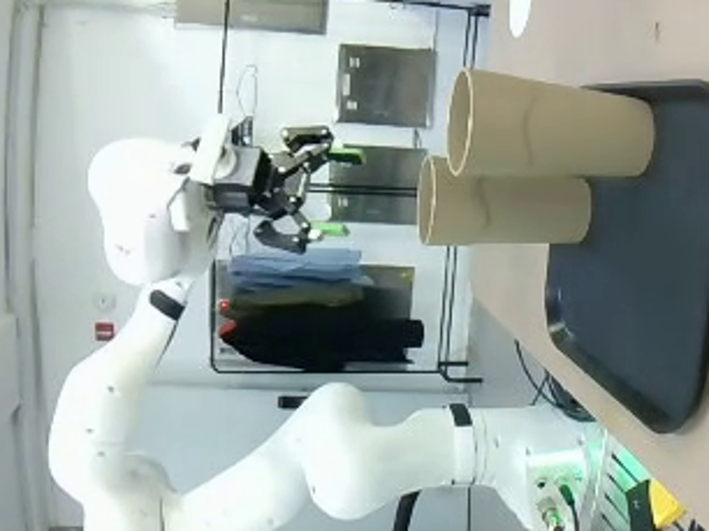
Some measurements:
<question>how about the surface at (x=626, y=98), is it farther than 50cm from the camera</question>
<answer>yes</answer>
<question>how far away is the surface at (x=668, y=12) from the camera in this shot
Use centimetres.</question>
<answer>63cm</answer>
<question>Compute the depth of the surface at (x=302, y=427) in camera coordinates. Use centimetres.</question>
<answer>109cm</answer>
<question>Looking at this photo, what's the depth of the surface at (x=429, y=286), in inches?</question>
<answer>179in</answer>
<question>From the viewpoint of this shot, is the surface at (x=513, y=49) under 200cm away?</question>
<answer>yes</answer>
